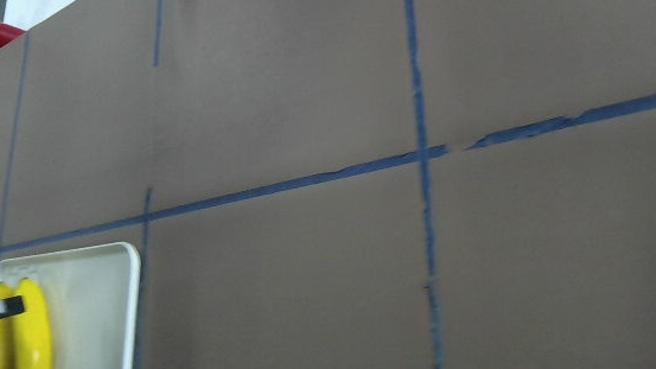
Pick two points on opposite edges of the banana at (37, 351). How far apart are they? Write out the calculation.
True span ≈ 4.6 cm
Opposite edges: (14, 351), (51, 351)
Span in the image = 51 − 14 = 37 px
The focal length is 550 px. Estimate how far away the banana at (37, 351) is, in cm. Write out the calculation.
Distance = focal length × true span / span in the image = 550 × 4.6 / 37 = 68.4 cm
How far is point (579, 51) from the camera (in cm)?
42.3
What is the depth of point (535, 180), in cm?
42.2
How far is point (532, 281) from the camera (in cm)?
40.8
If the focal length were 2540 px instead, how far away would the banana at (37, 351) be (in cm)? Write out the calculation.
Distance = focal length × true span / span in the image = 2540 × 4.6 / 37 = 315.8 cm
